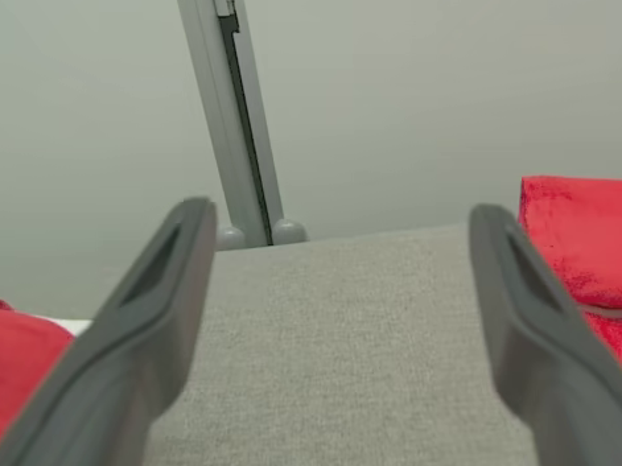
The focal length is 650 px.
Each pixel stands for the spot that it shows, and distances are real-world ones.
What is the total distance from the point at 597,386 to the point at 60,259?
808 millimetres

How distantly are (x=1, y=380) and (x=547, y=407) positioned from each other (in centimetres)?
20.1

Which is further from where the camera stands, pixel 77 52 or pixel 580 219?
pixel 77 52

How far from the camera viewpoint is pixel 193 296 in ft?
0.30

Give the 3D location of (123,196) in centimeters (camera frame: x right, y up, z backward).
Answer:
(-21.9, 4.5, -76.4)

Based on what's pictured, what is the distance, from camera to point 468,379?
0.991ft

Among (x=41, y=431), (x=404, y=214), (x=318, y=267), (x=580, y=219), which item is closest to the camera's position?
(x=41, y=431)

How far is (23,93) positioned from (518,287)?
2.396 ft

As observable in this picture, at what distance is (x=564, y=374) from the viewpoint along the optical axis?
76 millimetres

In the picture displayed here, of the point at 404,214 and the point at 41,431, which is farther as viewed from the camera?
the point at 404,214

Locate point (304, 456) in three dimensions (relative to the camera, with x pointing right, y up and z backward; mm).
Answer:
(-3, -93, -278)

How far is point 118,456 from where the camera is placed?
72 mm

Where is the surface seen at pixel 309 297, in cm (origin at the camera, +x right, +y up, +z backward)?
(-0.1, -3.8, -39.1)

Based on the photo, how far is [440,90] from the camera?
2.216 ft

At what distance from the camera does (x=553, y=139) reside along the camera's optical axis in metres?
0.69

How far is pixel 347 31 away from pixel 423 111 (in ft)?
0.39

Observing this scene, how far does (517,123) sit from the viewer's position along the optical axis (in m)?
0.69

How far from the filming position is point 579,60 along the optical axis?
64.6 centimetres

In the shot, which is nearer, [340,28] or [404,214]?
[340,28]

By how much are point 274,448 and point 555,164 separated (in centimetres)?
53.5

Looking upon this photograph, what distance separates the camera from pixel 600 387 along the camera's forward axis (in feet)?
0.24

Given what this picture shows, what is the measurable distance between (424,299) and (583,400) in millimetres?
300

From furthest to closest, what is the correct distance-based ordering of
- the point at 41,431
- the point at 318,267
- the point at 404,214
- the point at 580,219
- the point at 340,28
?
the point at 404,214 → the point at 340,28 → the point at 318,267 → the point at 580,219 → the point at 41,431
